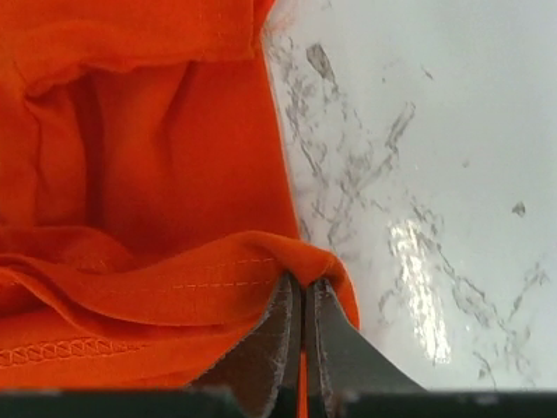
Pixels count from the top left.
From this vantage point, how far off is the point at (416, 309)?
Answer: 21.2 centimetres.
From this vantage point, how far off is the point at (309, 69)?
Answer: 20.7 centimetres.
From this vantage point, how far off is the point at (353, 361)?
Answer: 8.8 centimetres.
